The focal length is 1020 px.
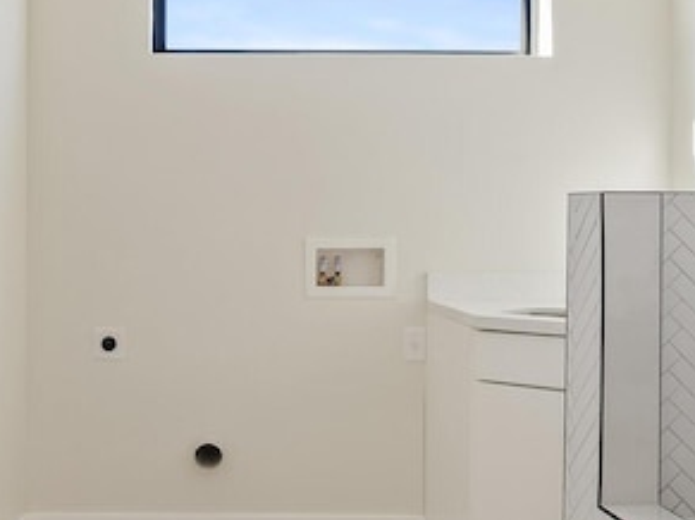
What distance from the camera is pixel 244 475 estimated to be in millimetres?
3506

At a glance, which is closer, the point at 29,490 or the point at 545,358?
the point at 545,358

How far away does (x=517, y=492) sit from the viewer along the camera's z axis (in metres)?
2.91

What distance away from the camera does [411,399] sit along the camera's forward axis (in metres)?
3.58

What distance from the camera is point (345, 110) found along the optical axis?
3508mm

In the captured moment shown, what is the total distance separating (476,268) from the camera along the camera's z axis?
140 inches

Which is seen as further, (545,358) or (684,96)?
(684,96)

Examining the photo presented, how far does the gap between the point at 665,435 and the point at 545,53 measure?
5.91ft

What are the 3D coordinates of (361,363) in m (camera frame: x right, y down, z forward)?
(0.04, 0.35, 3.55)

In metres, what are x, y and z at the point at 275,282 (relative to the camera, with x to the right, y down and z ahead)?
(-0.25, 0.08, 3.50)

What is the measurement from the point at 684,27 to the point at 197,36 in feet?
5.37

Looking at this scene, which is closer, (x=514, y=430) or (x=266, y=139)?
(x=514, y=430)

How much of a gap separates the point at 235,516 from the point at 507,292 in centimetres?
120

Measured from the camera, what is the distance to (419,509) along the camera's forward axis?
3583mm

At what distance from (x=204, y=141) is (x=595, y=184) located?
135 cm

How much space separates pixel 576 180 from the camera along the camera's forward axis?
11.8 feet

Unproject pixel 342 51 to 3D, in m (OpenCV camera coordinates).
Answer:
(-0.02, -0.73, 3.56)

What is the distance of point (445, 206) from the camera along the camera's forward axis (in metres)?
3.55

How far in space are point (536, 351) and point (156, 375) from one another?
51.3 inches

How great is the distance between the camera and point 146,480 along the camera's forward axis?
346 centimetres

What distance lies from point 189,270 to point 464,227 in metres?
0.95
